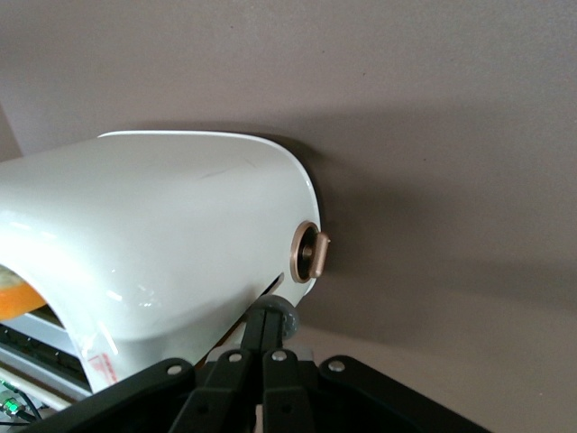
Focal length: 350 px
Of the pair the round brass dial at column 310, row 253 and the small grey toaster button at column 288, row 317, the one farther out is the round brass dial.
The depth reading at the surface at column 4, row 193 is 6 in.
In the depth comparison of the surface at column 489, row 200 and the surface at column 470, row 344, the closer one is the surface at column 489, row 200.
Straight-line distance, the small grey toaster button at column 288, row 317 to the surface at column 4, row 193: 5 in.
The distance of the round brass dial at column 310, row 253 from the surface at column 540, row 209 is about 5 in.
